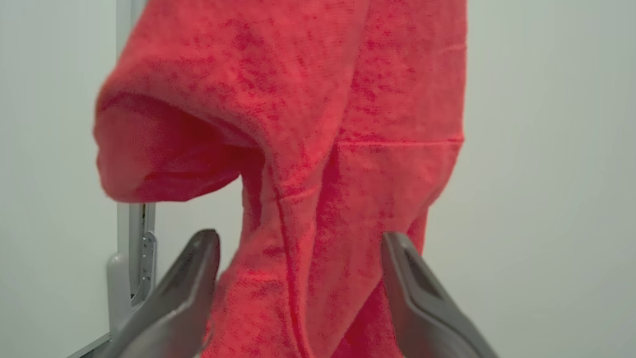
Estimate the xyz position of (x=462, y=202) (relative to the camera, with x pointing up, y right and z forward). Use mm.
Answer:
(-33, 201, 578)

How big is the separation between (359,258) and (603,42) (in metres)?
0.505

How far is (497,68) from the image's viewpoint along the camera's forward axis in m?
0.531

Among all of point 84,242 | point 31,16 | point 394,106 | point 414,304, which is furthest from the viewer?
point 84,242

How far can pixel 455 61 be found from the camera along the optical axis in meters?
0.139

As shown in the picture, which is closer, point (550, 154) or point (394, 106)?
point (394, 106)

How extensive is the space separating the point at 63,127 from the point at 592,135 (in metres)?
0.699

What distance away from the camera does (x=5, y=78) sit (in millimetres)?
470

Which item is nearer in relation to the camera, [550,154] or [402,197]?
[402,197]

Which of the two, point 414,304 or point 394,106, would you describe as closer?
point 414,304

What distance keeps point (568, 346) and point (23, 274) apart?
2.589 feet

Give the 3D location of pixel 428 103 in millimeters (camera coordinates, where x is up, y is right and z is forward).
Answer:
(24, 35, 135)

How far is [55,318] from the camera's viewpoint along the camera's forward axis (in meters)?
0.625

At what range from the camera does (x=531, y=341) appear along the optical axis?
0.574 metres

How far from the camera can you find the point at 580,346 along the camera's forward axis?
0.550 meters

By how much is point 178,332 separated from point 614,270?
60.6 centimetres

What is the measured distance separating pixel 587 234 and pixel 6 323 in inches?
32.27

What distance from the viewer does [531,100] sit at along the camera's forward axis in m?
0.525

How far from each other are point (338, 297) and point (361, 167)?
0.044m

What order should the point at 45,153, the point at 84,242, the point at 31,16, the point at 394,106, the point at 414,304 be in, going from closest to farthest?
the point at 414,304
the point at 394,106
the point at 31,16
the point at 45,153
the point at 84,242

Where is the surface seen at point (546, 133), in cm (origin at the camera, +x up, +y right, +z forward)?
(5.5, 28.3, 52.6)

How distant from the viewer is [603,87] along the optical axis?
1.627 ft

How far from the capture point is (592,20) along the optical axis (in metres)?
0.487
